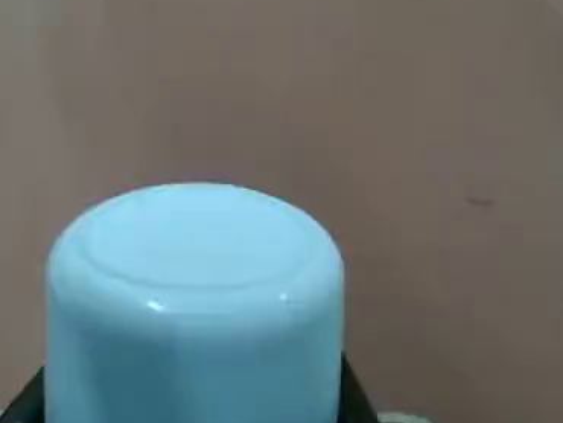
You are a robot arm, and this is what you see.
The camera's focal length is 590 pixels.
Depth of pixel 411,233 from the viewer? 419 mm
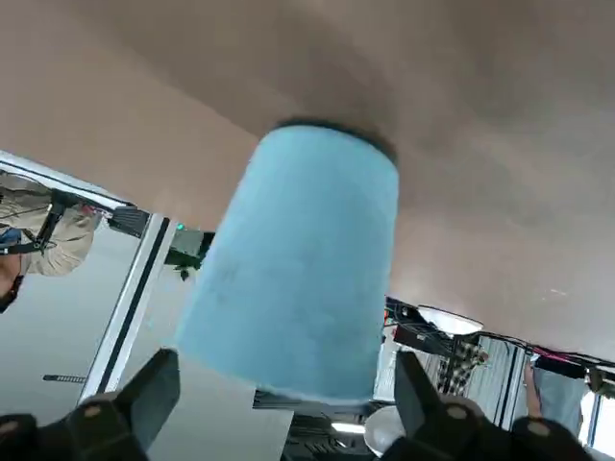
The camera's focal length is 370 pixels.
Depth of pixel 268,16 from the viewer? 88 mm
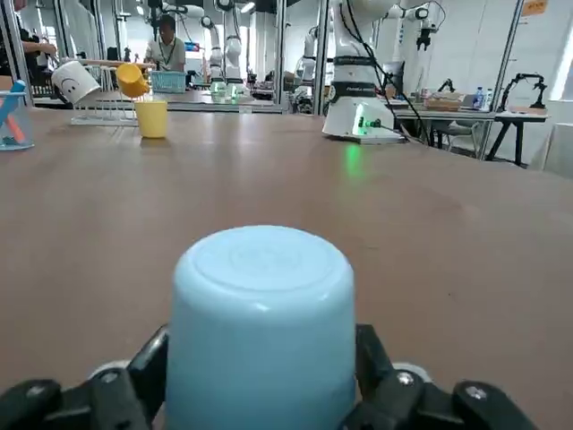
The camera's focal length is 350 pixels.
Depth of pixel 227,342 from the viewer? 94 mm
